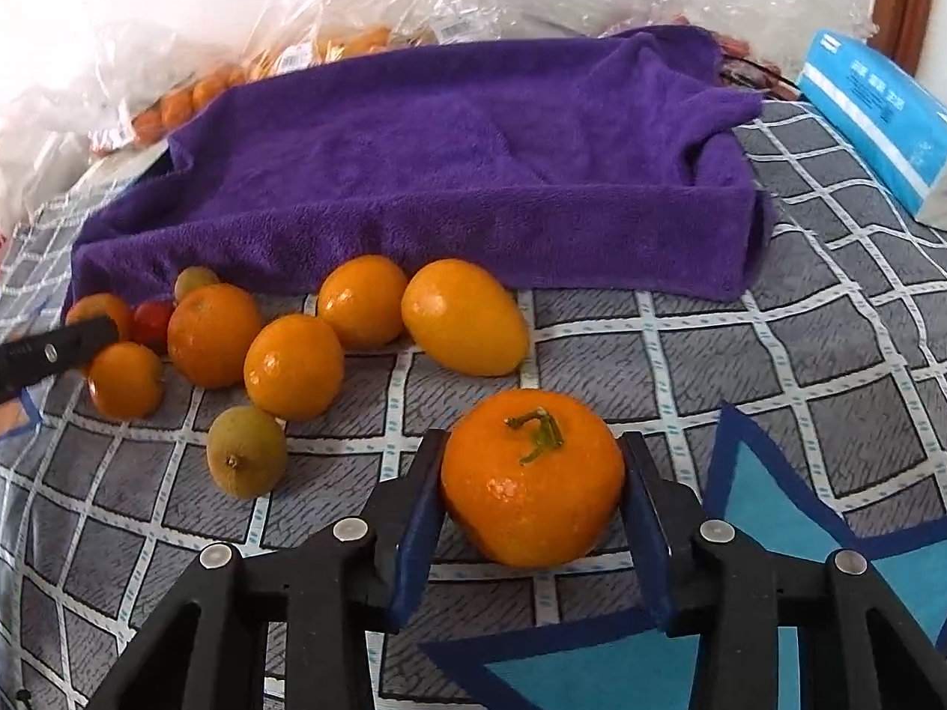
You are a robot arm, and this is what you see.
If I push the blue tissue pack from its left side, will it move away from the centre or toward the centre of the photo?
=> away from the centre
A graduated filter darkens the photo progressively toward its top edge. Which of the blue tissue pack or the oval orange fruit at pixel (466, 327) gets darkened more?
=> the blue tissue pack
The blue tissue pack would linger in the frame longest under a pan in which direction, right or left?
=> right
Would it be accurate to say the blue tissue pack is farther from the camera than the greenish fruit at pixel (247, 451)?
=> yes
